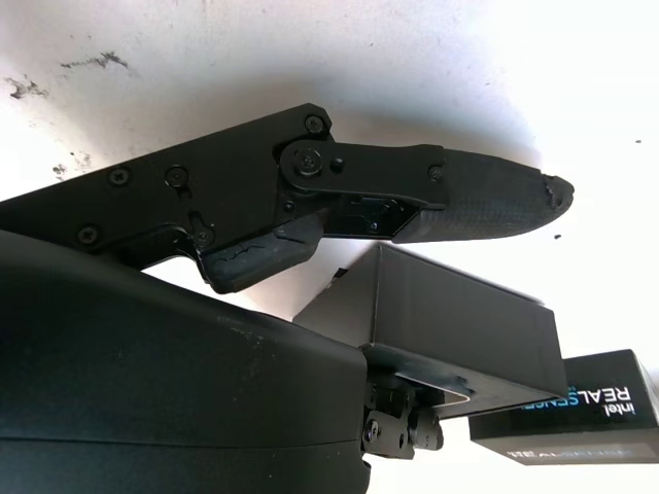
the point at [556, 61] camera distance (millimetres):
94
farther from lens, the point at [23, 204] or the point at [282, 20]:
point at [282, 20]
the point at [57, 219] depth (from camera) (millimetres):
69
